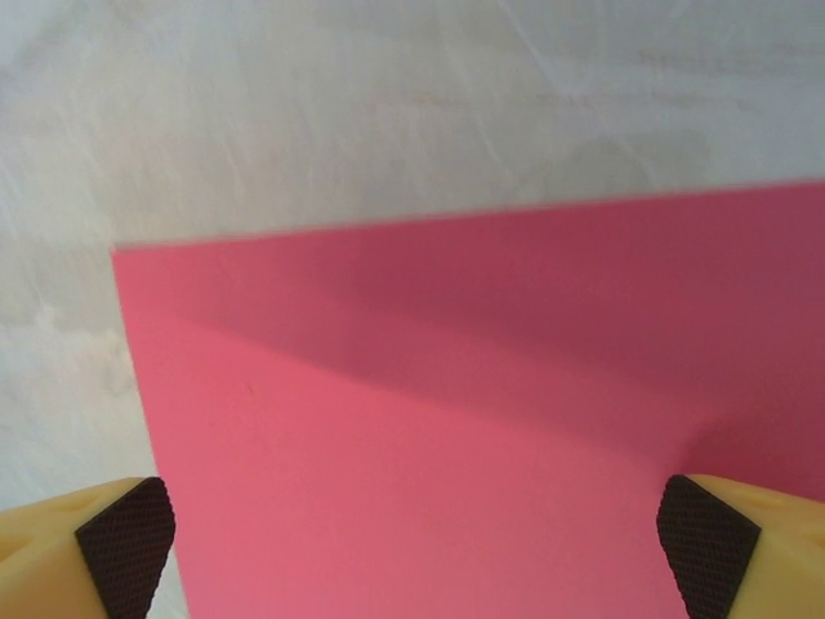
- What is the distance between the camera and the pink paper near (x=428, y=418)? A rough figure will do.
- 11 centimeters.
